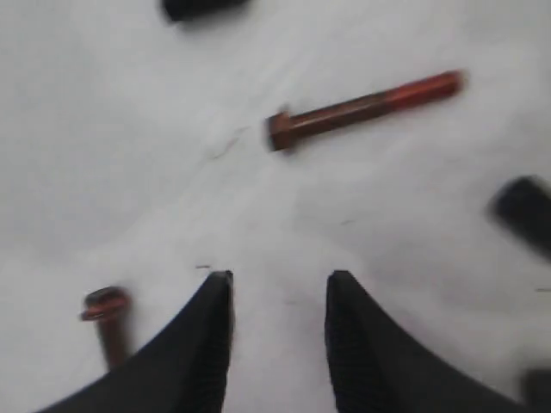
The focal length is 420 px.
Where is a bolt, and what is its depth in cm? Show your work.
Pixel: (362, 107)
Opposite edges: (267, 135), (463, 78)
Size in pixels = √((463 - 267)² + (135 - 78)²) = 204 px
Real size ≈ 8.6 cm
Depth = focal length · real size / size in pixels = 420 · 8.6 / 204 = 17.7 cm
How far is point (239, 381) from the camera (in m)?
0.212
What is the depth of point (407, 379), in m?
0.069
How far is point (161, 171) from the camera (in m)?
0.212
